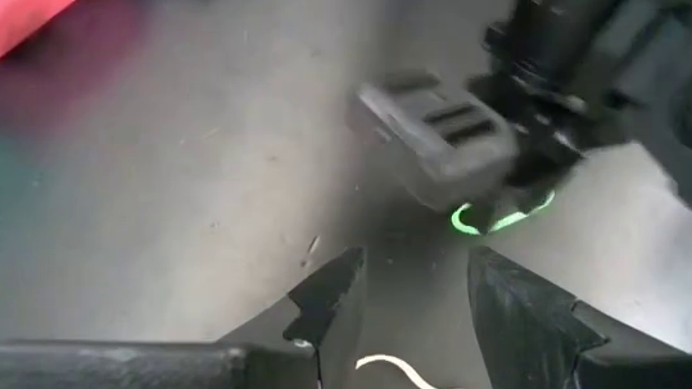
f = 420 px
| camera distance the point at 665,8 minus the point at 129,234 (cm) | -8.8 |
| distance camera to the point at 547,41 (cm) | 14.7 |
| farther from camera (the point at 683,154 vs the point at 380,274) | point at 380,274 |
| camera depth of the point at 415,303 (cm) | 23.4 |
